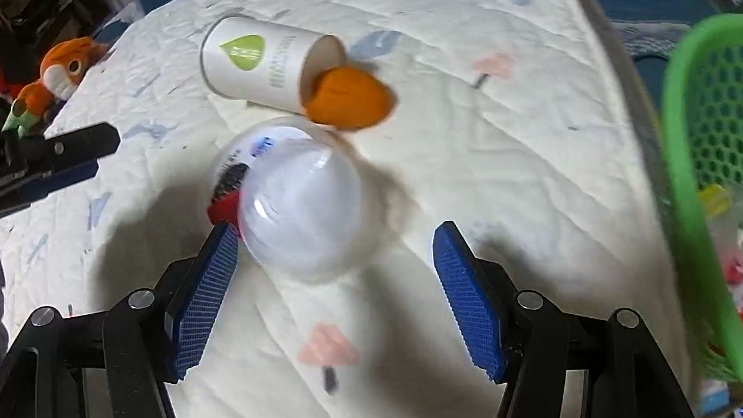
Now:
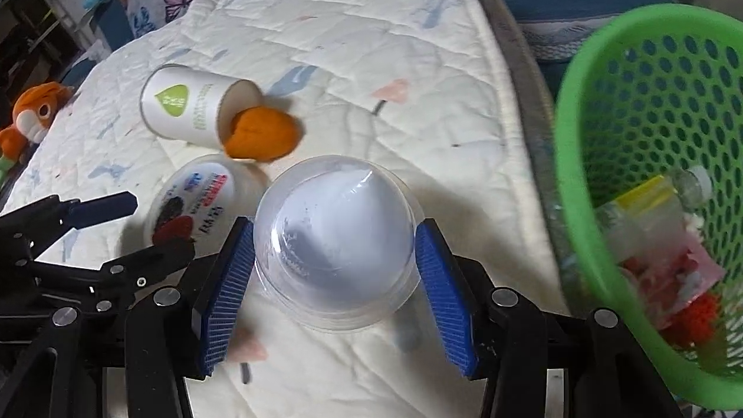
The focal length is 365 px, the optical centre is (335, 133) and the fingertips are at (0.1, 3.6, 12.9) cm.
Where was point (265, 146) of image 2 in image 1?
[355, 110]
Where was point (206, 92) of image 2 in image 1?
[287, 45]
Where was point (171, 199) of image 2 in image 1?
[233, 166]
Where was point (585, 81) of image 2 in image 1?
[686, 77]
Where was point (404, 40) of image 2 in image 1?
[497, 15]
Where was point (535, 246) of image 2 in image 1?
[652, 240]
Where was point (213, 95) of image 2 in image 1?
[296, 49]
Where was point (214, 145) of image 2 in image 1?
[288, 107]
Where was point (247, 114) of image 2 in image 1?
[333, 74]
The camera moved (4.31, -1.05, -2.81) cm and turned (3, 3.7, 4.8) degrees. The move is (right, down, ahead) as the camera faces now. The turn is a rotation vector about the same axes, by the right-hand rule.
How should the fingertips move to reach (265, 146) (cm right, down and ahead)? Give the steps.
Same point in image 1: (355, 110)
Lens distortion: small
With the camera's turn undone = (355, 110) rotated by (-3, -3.7, -4.8) degrees = (330, 129)
Parallax in x = 330 - 265 = 65 px
Pixels from centre = 330 - 335 = -5 px
Depth = (focal length · move right - pixels from centre · move ahead) / parallax = (365 · 4.31 - (-5) · (-2.81)) / 65 = (1573.15 - 14.05) / 65 = 1559.1 / 65 = 24.0 cm
Right of the camera = (x - centre x) · depth / focal length = (265 - 335) · 24.0 / 365 = -4.6 cm
Down from the camera = (y - centre y) · depth / focal length = (146 - 133) · 24.0 / 365 = 0.9 cm
Offset = (right, down, depth) - fingertips = (-4.6, 0.9, 24.0) - (0.1, 3.6, 12.9) = (-4.7, -2.7, 11.1) cm
Would the fingertips close on that exact spot? no
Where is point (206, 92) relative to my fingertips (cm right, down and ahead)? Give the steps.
Same point in image 1: (287, 45)
Lens distortion: too large to triangulate
Depth ≈ 24.2 cm
Right of the camera ≈ -9.0 cm
Down from the camera ≈ -2.9 cm
Offset = (right, down, depth) - fingertips = (-9.0, -2.9, 24.2) - (0.1, 3.6, 12.9) = (-9.1, -6.5, 11.3) cm
Would the fingertips close on that exact spot? no
